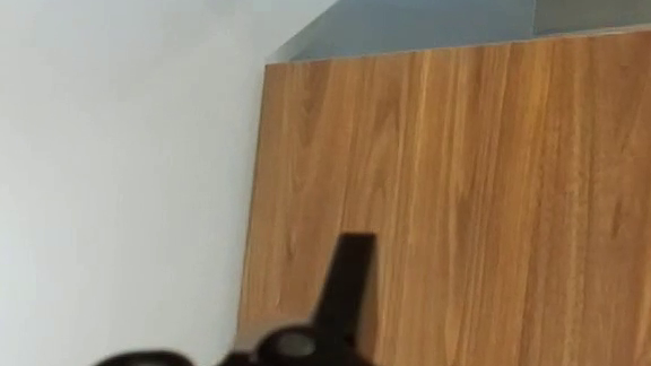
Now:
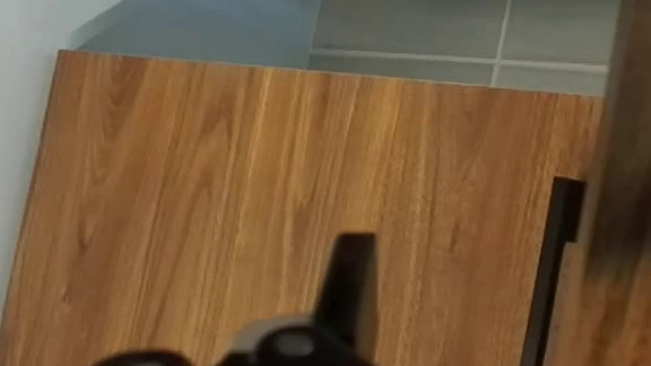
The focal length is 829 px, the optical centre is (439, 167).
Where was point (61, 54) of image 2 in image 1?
[267, 69]
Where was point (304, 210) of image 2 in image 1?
[466, 202]
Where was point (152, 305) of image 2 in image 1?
hidden
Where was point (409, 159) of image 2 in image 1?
[564, 132]
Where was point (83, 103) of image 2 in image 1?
[284, 114]
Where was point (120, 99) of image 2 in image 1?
[311, 106]
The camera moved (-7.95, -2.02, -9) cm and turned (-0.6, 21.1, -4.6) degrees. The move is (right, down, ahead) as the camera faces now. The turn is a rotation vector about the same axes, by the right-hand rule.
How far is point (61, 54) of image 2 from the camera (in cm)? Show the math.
In image 1: (267, 69)
Lens distortion: small
Without the rotation = (267, 69) rotated by (0.6, -21.1, 4.6) degrees = (-85, 14)
Parallax in x = -85 − 61 = -146 px
Pixels from centre = -85 − 439 = -524 px
Depth = (focal length × move right − pixels from centre × move ahead) ÷ parallax = (829 × (-7.95) − (-524) × (-9)) ÷ (-146) = (-6590.55 − 4716) ÷ (-146) = -11306.55 ÷ (-146) = 77.4 cm
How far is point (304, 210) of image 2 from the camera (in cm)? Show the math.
In image 1: (466, 202)
Lens distortion: small
Without the rotation = (466, 202) rotated by (0.6, -21.1, 4.6) degrees = (147, 184)
Parallax in x = 147 − 304 = -157 px
Pixels from centre = 147 − 439 = -292 px
Depth = (focal length × move right − pixels from centre × move ahead) ÷ parallax = (829 × (-7.95) − (-292) × (-9)) ÷ (-157) = (-6590.55 − 2628) ÷ (-157) = -9218.55 ÷ (-157) = 58.7 cm
